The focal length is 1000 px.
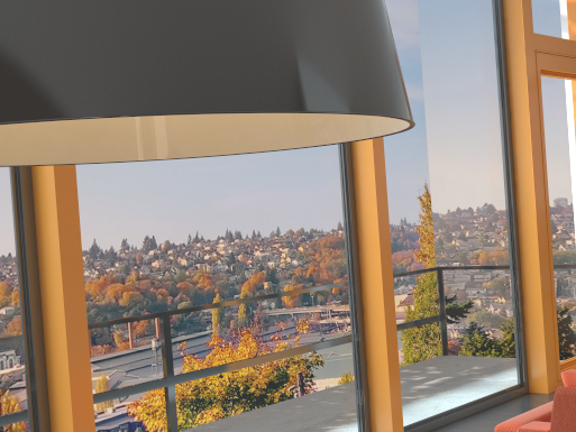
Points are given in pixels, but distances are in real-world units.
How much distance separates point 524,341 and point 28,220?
14.3ft

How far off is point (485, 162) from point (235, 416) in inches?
118

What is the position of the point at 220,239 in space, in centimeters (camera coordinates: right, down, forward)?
(-35, 12, 530)

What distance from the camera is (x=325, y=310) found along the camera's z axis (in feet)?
19.3

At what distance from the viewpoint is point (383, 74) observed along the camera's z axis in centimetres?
89

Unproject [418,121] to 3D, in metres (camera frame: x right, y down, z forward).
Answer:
(0.88, -0.64, 6.66)

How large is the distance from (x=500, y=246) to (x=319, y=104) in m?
6.75

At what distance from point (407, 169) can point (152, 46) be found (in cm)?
586

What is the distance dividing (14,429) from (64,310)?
0.55m

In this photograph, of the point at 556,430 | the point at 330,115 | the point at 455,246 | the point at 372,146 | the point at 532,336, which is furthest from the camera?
the point at 532,336

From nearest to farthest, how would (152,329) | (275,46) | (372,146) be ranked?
(275,46) → (152,329) → (372,146)

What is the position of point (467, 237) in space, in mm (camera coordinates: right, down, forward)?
(1286, 153, 7042)

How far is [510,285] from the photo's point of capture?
7.44 meters

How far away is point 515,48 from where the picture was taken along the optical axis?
7.45 m

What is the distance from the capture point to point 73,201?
14.5 ft

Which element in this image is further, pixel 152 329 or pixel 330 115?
pixel 152 329

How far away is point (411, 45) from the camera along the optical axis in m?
6.65

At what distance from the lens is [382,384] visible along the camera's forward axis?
602cm

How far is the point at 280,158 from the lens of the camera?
5.66 metres

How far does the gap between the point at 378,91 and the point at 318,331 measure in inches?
197

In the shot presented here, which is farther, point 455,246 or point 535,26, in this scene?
point 535,26

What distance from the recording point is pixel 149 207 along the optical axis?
16.3 feet

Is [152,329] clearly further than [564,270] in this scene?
No
